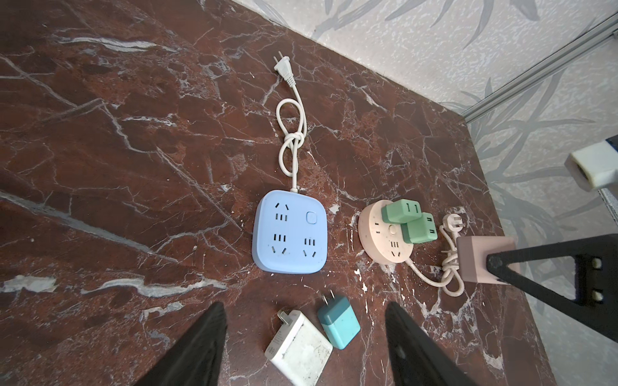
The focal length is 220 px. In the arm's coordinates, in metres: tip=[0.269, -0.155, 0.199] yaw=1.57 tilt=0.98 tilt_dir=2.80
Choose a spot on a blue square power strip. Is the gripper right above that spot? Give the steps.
Blue square power strip: at (290, 235)
Where the gripper would land: (230, 306)
Gap right in the picture ≈ 0.060 m
Gap up in the picture ≈ 0.077 m
Picture right, in the arm's axes = (cos(yaw), sin(yaw)) = (cos(1.57), sin(1.57)) = (0.001, 1.000)
Picture up, in the arm's axes = (-sin(yaw), cos(yaw)) = (-1.000, 0.001)
Move = gap right * picture right + gap up * picture up = 0.060 * (0.001, 1.000) + 0.077 * (-1.000, 0.001) = (-0.077, 0.060) m
Goal = tip + move = (0.269, -0.155) + (-0.077, 0.060) = (0.192, -0.095) m
Length of the move = sqrt((-0.077)^2 + 0.060^2) = 0.098 m
Lined up (within 0.02 m)? 0.098 >= 0.02, so no
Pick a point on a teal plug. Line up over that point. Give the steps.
Teal plug: at (335, 315)
Where the gripper would land: (230, 306)
Gap right in the picture ≈ 0.126 m
Gap up in the picture ≈ -0.011 m
Picture right, in the arm's axes = (cos(yaw), sin(yaw)) = (cos(1.57), sin(1.57)) = (0.001, 1.000)
Picture up, in the arm's axes = (-sin(yaw), cos(yaw)) = (-1.000, 0.001)
Move = gap right * picture right + gap up * picture up = 0.126 * (0.001, 1.000) + (-0.011) * (-1.000, 0.001) = (0.011, 0.126) m
Goal = tip + move = (0.269, -0.155) + (0.011, 0.126) = (0.280, -0.029) m
Length of the move = sqrt(0.011^2 + 0.126^2) = 0.126 m
Lined up before moving (within 0.02 m)? 0.126 >= 0.02, so no
